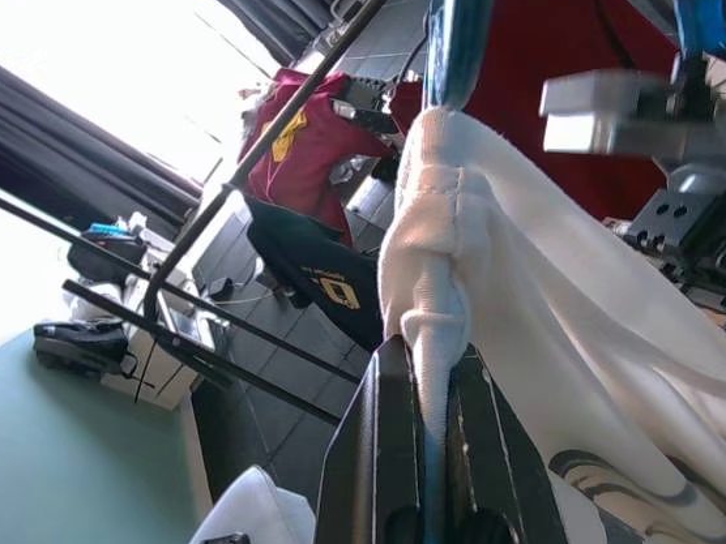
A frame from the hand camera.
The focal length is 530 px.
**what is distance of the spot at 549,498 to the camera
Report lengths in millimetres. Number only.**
68

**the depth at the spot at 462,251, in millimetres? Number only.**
91

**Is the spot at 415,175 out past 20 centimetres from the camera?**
No

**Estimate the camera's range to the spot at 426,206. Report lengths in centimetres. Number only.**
9.2

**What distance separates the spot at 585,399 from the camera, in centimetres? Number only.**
12.4

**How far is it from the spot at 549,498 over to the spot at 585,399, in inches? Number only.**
2.5

